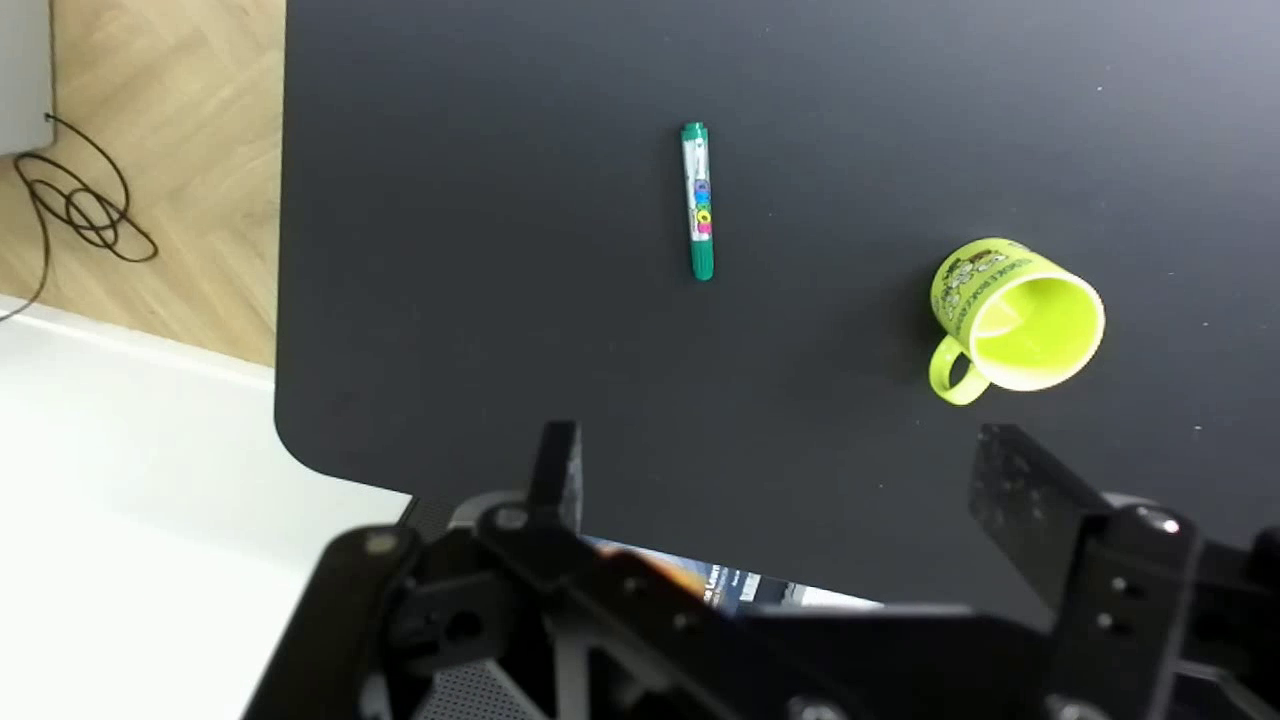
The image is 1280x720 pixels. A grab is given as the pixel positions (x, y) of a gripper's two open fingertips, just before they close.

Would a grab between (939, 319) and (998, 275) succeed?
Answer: No

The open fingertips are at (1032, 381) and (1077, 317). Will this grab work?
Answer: No

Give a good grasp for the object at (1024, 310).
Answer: [[942, 344], [1031, 242]]

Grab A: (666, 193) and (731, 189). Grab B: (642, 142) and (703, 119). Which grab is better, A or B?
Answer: A

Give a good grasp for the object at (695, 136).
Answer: [[676, 203], [722, 199]]

